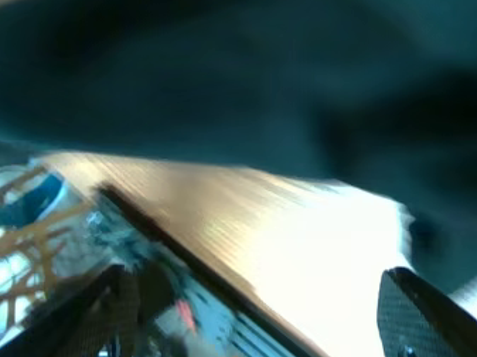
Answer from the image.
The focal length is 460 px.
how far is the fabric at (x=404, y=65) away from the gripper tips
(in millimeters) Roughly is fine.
205mm
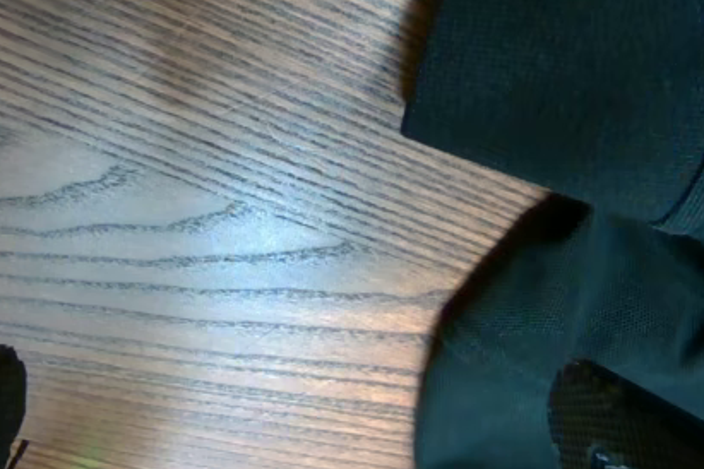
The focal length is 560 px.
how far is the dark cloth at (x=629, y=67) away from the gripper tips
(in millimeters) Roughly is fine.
90mm
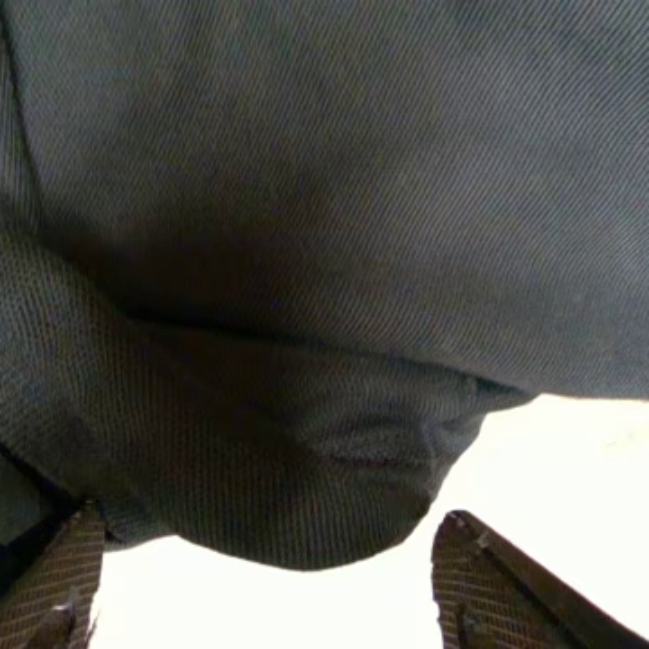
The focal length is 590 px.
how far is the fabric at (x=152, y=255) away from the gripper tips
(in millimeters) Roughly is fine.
51mm
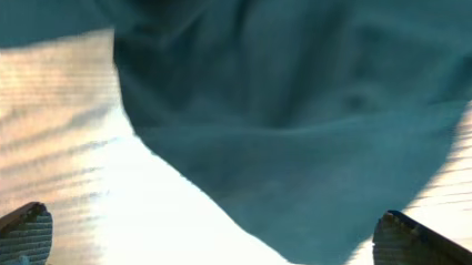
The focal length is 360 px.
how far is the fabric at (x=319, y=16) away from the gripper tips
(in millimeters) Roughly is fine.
105mm
